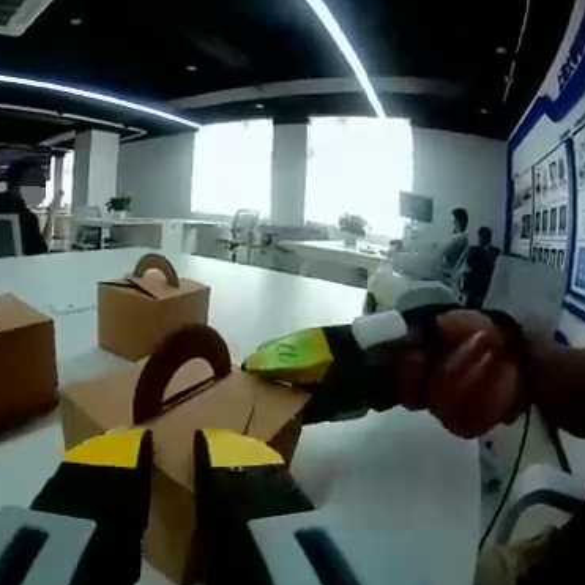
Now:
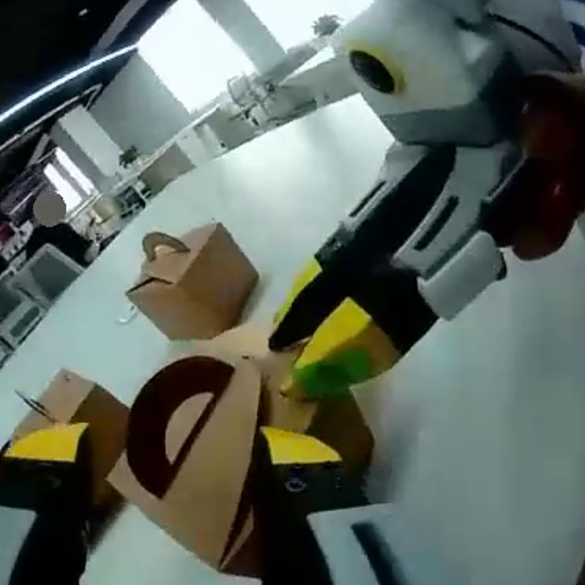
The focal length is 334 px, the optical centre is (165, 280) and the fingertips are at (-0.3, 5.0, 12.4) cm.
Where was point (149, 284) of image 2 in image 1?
[127, 288]
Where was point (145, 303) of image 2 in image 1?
[109, 303]
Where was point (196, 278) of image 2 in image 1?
[166, 312]
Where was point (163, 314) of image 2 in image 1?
[115, 322]
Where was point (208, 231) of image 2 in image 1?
[197, 286]
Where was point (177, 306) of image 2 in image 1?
[134, 323]
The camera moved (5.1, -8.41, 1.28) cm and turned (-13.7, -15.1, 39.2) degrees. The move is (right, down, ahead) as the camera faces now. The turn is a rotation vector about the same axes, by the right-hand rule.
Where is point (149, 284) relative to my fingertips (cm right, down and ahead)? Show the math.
Match in image 1: (127, 288)
Lens distortion: small
Without the rotation = (127, 288) rotated by (13.7, 15.1, -39.2) degrees = (196, 206)
Disparity in y = 206 - 284 = -78 px
Pixels from centre = 206 - 280 = -74 px
Depth = (focal length * move down - pixels from centre * move ahead) / disparity = (334 * (-8.41) - (-74) * 1.28) / (-78) = (-2808.94 - (-94.72)) / (-78) = -2714.22 / (-78) = 34.8 cm
Right of the camera = (x - centre x) * depth / focal length = (149 - 165) * 34.8 / 334 = -1.7 cm
Down from the camera = (y - centre y) * depth / focal length = (284 - 280) * 34.8 / 334 = 0.4 cm
Offset = (right, down, depth) - fingertips = (-1.7, 0.4, 34.8) - (-0.3, 5.0, 12.4) = (-1.4, -4.6, 22.4) cm
Would closing now pinch that exact spot? no
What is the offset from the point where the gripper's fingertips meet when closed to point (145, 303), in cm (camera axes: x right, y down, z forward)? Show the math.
Match in image 1: (109, 303)
Lens distortion: small
Without the rotation = (109, 303) rotated by (13.7, 15.1, -39.2) degrees = (192, 229)
Disparity in y = 229 - 303 = -74 px
Pixels from centre = 229 - 280 = -51 px
Depth = (focal length * move down - pixels from centre * move ahead) / disparity = (334 * (-8.41) - (-51) * 1.28) / (-74) = (-2808.94 - (-65.28)) / (-74) = -2743.66 / (-74) = 37.1 cm
Right of the camera = (x - centre x) * depth / focal length = (145 - 165) * 37.1 / 334 = -2.2 cm
Down from the camera = (y - centre y) * depth / focal length = (303 - 280) * 37.1 / 334 = 2.6 cm
Offset = (right, down, depth) - fingertips = (-2.2, 2.6, 37.1) - (-0.3, 5.0, 12.4) = (-1.9, -2.4, 24.7) cm
Would closing now pinch that exact spot? no
